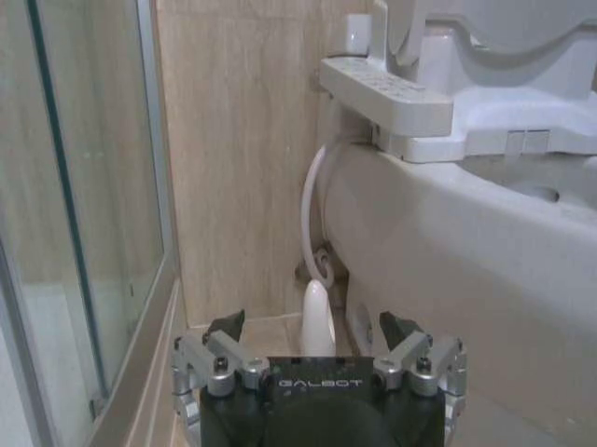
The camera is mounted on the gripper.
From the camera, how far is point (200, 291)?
About 70.5 centimeters from the camera.
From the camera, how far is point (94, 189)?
About 41.6 centimeters from the camera.
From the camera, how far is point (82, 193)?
About 37.7 centimeters from the camera.
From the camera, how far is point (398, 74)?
About 45.4 centimeters from the camera.
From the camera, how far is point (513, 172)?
About 46.3 centimeters from the camera.
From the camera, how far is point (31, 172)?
About 26.8 centimeters from the camera.
